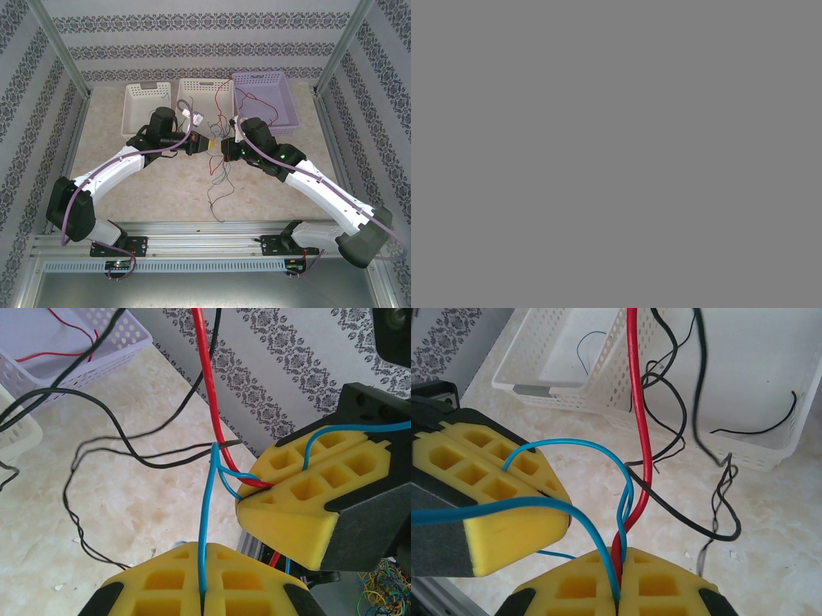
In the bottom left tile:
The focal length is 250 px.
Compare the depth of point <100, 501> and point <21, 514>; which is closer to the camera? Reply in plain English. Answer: Point <21, 514>, I think.
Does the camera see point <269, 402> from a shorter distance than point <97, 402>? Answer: no
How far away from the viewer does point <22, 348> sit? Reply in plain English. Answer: Its depth is about 357 mm.
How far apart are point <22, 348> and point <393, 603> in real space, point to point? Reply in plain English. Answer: Somewhere around 910 mm.
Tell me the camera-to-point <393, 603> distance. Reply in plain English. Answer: Looks like 602 mm.
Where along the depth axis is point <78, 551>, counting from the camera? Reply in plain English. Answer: The camera is 285 mm from point <78, 551>.
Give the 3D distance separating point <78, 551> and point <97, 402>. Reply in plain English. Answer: roughly 225 mm
